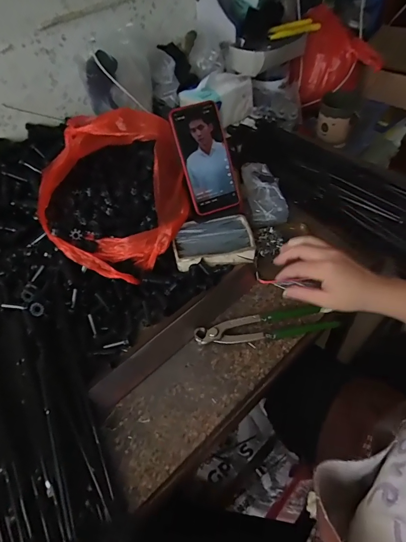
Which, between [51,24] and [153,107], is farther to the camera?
[153,107]

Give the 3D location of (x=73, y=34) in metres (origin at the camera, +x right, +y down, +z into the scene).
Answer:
(-0.258, -0.469, 0.698)

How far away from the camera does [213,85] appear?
2.410ft

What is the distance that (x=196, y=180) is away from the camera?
54.8 cm

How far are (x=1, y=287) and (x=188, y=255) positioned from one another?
0.28 meters

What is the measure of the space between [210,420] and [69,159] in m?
0.43

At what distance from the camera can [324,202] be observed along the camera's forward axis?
2.047 feet

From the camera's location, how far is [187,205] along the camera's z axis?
57.5 centimetres

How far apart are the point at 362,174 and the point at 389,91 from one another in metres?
0.39

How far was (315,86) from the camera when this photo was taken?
874mm

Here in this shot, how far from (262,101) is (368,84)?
0.869 feet

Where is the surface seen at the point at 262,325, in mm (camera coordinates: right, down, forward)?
(85, 77, 501)

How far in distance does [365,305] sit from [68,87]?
72.8 cm

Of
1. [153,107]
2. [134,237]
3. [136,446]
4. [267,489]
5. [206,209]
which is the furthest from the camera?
[267,489]

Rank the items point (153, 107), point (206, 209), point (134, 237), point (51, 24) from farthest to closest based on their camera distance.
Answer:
point (153, 107)
point (51, 24)
point (206, 209)
point (134, 237)

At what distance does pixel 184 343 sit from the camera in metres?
0.50

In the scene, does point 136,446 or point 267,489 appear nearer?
point 136,446

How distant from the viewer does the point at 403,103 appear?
2.964ft

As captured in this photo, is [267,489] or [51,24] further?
[267,489]

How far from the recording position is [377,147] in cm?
94.3

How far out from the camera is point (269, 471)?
107.6 cm

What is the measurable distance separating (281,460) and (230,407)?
80.8 cm

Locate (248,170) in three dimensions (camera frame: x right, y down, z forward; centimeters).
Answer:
(8.2, -18.1, 63.5)
